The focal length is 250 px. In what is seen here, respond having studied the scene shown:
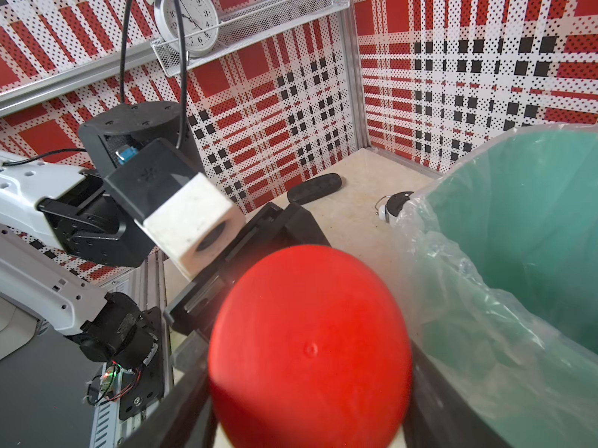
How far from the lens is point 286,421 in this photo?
6.8 cm

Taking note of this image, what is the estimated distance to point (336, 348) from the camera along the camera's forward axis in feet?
0.238

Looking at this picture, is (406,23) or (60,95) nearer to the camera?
(60,95)

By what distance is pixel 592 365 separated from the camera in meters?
0.110

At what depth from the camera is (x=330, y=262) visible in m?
0.084

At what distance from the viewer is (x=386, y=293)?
8.3 cm

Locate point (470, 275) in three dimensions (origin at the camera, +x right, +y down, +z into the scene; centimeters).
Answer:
(10.4, 2.9, 14.9)

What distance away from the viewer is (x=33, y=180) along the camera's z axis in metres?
0.251

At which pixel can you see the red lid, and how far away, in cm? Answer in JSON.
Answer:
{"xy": [310, 349], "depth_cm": 7.2}

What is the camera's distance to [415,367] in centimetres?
7.8

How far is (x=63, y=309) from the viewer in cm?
38.2

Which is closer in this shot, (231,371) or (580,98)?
(231,371)

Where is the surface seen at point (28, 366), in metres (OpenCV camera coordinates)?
(-0.577, 0.285, 0.561)

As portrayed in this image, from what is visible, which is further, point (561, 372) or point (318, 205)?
point (318, 205)

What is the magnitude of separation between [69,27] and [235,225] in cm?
63.9

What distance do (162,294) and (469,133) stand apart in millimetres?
808

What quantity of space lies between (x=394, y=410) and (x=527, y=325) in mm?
105

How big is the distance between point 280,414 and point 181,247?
0.213 ft

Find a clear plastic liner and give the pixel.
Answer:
[490,310]
